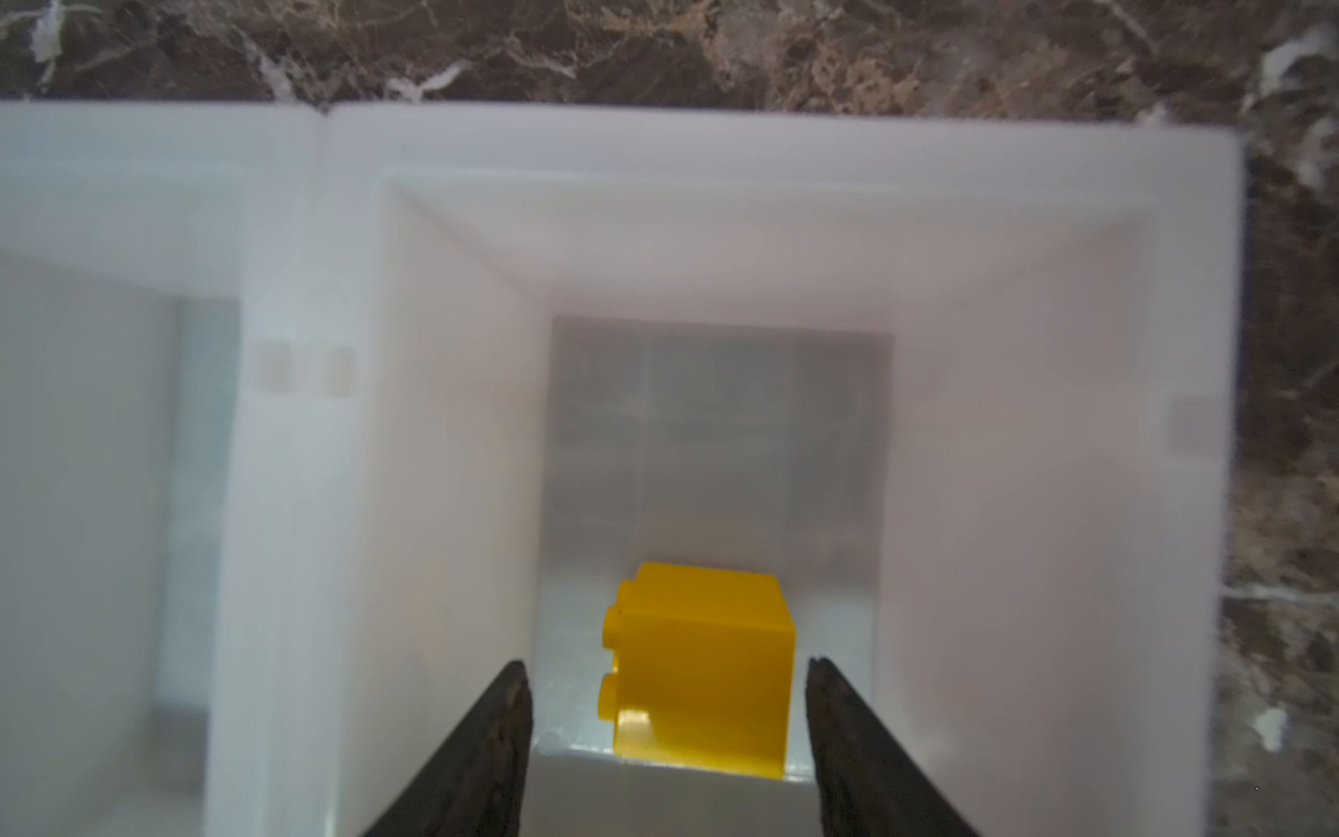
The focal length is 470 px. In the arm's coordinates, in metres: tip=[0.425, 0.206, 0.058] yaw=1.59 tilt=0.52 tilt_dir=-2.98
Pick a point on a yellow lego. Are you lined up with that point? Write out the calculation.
Yellow lego: pixel (699, 629)
Where the gripper would land: (664, 666)
Offset right in the picture ~ 0.008 m
Offset up in the picture ~ 0.007 m
Picture right, in the arm's axes = (cos(yaw), sin(yaw)) = (cos(1.59), sin(1.59)) = (-0.019, 1.000)
Picture up, in the arm's axes = (-sin(yaw), cos(yaw)) = (-1.000, -0.019)
Move = offset right * picture right + offset up * picture up = 0.008 * (-0.019, 1.000) + 0.007 * (-1.000, -0.019) = (-0.007, 0.008) m
New position = tip + move = (0.425, 0.206) + (-0.007, 0.008) = (0.418, 0.214) m
Length of the move = sqrt((-0.007)**2 + 0.008**2) = 0.011 m
Lined up (within 0.02 m)? 0.011 < 0.02, so yes
